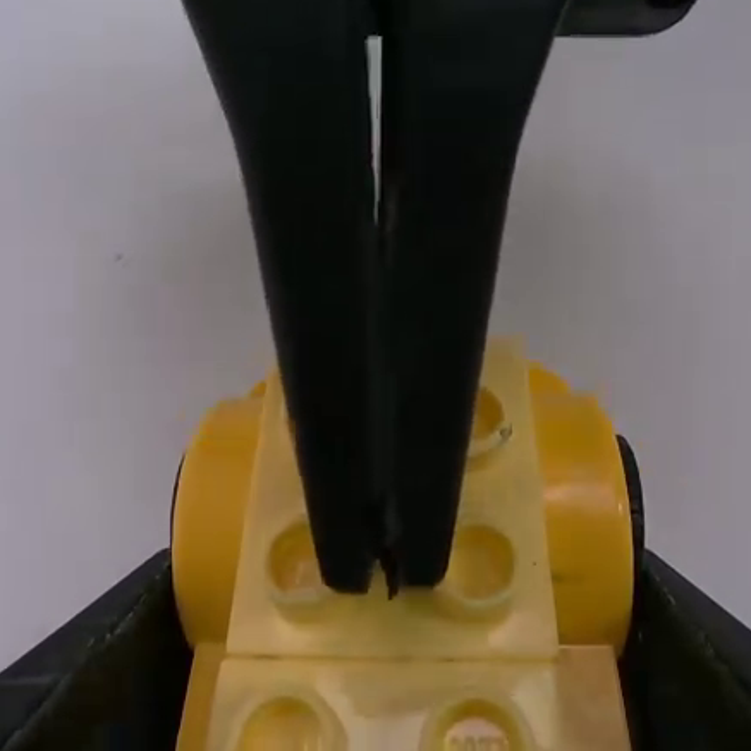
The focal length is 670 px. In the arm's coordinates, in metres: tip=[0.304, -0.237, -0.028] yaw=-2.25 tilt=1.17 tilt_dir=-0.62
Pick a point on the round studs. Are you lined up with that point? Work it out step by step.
Round studs: pixel (482, 562)
Where the gripper would land, going straight down: (396, 588)
Error right in the picture: about 0.013 m
Error up in the picture: about -0.008 m, after correcting for the viewing angle (in raw pixels, the point is above the landing spot)
Picture right, in the arm's axes = (cos(yaw), sin(yaw)) = (cos(-2.25), sin(-2.25)) = (-0.628, -0.778)
Picture up, in the arm's axes = (-sin(yaw), cos(yaw)) = (0.778, -0.628)
Move = error right * picture right + error up * picture up = 0.013 * (-0.628, -0.778) + (-0.008) * (0.778, -0.628) = (-0.014, -0.005) m
Target = tip + move = (0.304, -0.237) + (-0.014, -0.005) = (0.290, -0.242) m
Length of the move = sqrt((-0.014)^2 + (-0.005)^2) = 0.015 m
Lined up (within 0.02 m)? 0.015 < 0.02, so yes
